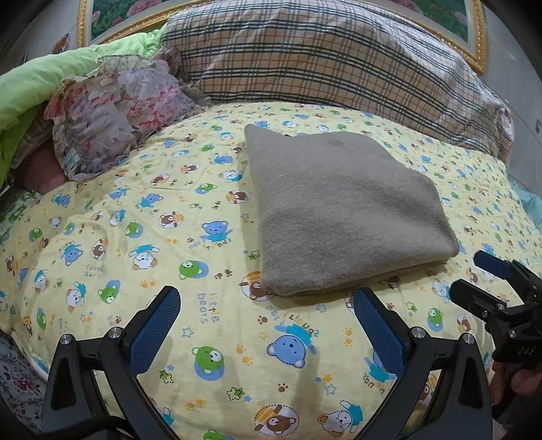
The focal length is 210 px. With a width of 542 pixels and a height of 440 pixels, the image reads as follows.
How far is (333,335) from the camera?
0.453 ft

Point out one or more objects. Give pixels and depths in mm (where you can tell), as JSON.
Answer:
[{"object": "grey-brown knitted garment", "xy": [342, 210], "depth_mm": 172}, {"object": "green quilt", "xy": [41, 88]}, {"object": "large plaid pillow", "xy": [325, 61], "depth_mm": 404}, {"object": "floral cushion", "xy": [115, 112], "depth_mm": 297}, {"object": "yellow bear-print bedsheet", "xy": [142, 217], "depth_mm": 224}]

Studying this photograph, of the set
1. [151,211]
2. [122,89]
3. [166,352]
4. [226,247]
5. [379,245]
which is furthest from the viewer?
[122,89]

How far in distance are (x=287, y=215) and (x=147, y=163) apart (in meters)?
0.295

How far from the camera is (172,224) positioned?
0.221 meters

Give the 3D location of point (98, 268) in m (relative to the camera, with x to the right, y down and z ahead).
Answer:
(-0.175, 0.043, 0.164)

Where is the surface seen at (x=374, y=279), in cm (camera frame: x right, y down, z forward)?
(10.0, 4.8, 17.1)

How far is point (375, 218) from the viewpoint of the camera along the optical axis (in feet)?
0.566

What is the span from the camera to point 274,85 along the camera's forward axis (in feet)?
1.567

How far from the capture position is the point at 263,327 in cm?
14.4

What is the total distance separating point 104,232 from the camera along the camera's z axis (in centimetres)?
19.9

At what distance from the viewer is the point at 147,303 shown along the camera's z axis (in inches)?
5.81

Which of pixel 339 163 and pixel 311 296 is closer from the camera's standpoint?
pixel 311 296

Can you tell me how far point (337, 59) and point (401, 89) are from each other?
0.208 meters

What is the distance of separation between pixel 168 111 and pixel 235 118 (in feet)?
0.566

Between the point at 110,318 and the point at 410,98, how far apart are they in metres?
0.779

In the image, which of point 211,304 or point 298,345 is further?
point 211,304

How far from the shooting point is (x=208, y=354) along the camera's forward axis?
0.414ft
